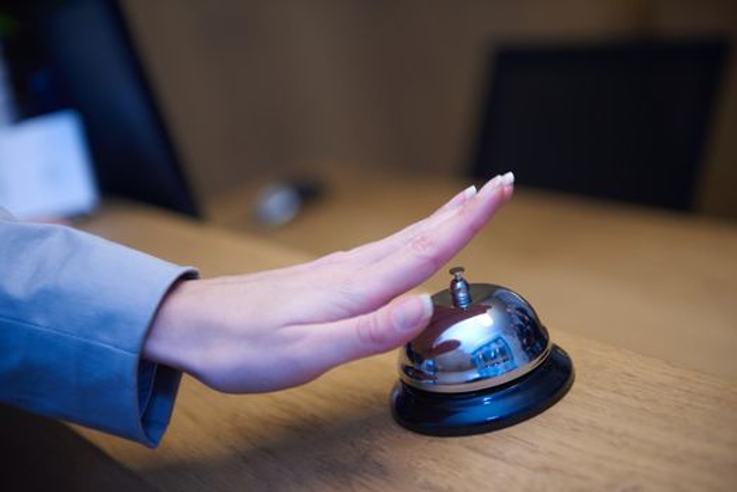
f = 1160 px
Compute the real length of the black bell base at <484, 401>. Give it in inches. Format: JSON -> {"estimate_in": 3.3}
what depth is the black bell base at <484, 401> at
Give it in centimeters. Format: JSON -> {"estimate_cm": 53.3}
